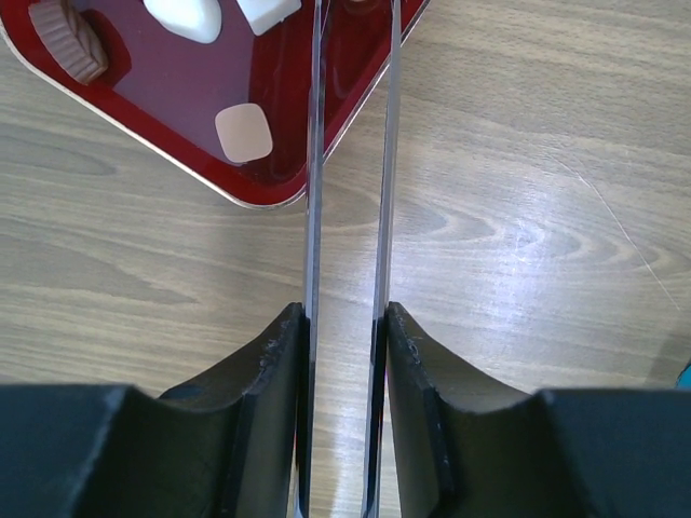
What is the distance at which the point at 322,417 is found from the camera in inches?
11.43

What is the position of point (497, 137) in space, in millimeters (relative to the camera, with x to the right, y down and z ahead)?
(77, -65, 220)

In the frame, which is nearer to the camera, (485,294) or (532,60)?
(532,60)

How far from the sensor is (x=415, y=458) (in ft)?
0.27

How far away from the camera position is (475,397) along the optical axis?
70 mm

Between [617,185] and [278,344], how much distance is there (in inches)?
8.31

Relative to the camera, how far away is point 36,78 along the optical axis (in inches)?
8.75

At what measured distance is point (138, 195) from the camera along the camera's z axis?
24.2 cm

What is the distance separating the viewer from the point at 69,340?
0.918 feet

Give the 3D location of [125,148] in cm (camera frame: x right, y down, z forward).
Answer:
(-12.4, -6.3, 23.3)

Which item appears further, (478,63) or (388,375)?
(478,63)

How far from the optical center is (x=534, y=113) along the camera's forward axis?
215mm

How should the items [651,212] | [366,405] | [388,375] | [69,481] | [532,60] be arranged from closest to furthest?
1. [69,481]
2. [388,375]
3. [532,60]
4. [651,212]
5. [366,405]

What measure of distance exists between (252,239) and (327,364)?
9.5 cm

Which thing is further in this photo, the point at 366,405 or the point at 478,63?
the point at 366,405

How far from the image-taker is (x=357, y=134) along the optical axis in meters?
0.22

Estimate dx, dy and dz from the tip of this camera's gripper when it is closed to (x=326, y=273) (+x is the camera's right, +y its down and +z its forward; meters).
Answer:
(-0.012, -0.011, 0.103)

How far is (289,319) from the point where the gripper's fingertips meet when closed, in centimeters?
2.9

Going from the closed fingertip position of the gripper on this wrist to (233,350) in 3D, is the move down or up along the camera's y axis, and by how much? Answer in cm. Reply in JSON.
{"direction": "down", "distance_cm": 4.0}

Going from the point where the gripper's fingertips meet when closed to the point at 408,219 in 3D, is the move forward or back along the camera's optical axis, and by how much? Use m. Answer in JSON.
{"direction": "forward", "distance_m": 0.089}

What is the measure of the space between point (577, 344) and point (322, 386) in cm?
16.4

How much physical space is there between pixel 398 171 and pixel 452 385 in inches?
6.58

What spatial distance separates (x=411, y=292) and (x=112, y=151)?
189 mm

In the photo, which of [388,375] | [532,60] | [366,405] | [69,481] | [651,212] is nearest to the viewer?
[69,481]

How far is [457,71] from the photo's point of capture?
0.689ft

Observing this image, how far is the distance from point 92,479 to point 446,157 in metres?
0.22

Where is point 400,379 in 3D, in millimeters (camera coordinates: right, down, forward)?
(13, 29, 104)
